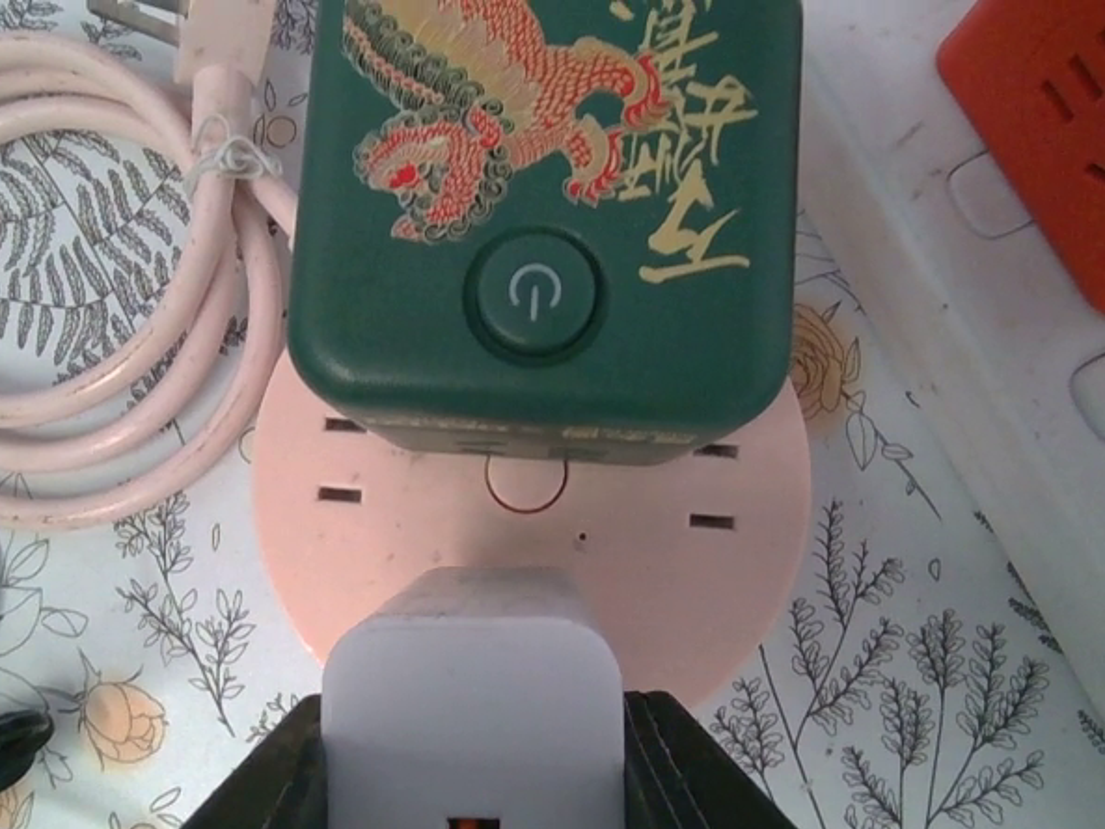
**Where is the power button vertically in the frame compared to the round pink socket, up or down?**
up

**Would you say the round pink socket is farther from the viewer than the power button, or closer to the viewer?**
farther

